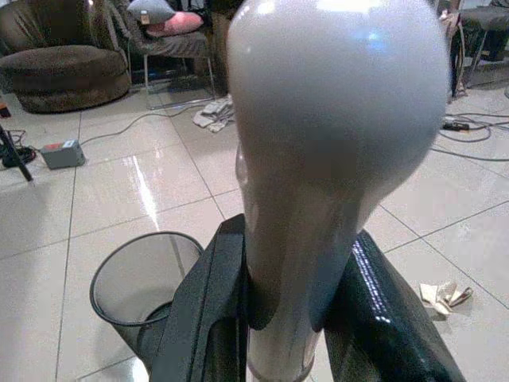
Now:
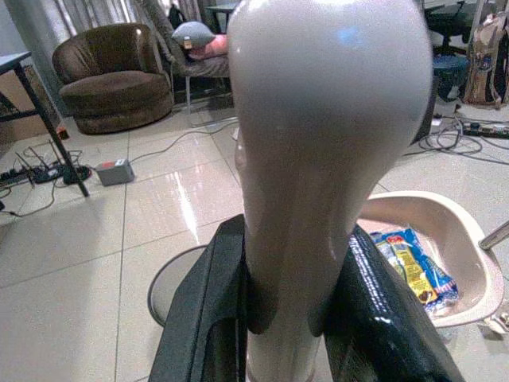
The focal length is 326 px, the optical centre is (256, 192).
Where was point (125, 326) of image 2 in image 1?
[71, 320]
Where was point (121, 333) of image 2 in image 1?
[66, 328]
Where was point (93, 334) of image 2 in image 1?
[34, 330]
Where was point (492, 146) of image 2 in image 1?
[444, 138]
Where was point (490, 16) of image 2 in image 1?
[445, 11]
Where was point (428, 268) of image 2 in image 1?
hidden
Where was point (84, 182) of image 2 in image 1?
[27, 165]
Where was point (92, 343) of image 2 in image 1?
[32, 339]
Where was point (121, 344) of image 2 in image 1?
[66, 339]
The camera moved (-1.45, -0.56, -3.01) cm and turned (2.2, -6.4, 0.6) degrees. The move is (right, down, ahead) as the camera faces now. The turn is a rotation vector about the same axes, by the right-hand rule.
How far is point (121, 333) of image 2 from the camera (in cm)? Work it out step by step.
Same point in image 1: (66, 328)
Lens distortion: small
Without the rotation = (66, 328) rotated by (-2.2, 6.4, -0.6) degrees = (111, 337)
Shift in x = 111 - 121 = -10 px
Pixels from centre = 111 - 256 = -145 px
Depth = (focal length * move right - pixels from centre * move ahead) / shift = (326 * (-1.45) - (-145) * (-3.01)) / (-10) = (-472.7 - 436.45) / (-10) = -909.15 / (-10) = 90.9 cm
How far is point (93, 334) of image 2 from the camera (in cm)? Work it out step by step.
Same point in image 1: (34, 330)
Lens distortion: small
Without the rotation = (34, 330) rotated by (-2.2, 6.4, -0.6) degrees = (82, 337)
Shift in x = 82 - 93 = -11 px
Pixels from centre = 82 - 256 = -174 px
Depth = (focal length * move right - pixels from centre * move ahead) / shift = (326 * (-1.45) - (-174) * (-3.01)) / (-11) = (-472.7 - 523.74) / (-11) = -996.44 / (-11) = 90.6 cm
